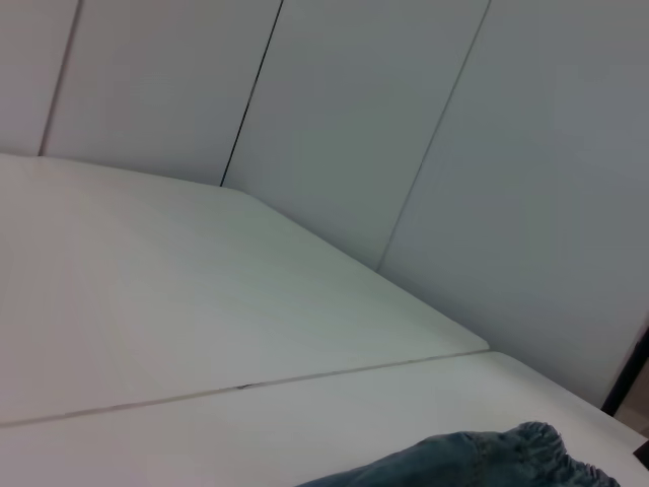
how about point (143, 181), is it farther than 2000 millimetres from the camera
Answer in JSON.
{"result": false}
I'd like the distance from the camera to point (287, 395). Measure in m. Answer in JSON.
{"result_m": 0.505}
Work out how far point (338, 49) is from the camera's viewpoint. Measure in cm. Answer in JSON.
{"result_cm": 106.6}
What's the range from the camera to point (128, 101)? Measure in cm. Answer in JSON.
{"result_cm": 96.6}
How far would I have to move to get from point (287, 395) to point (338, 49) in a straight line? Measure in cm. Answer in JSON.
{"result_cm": 72.9}
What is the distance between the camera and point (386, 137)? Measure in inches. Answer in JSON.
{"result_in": 40.0}
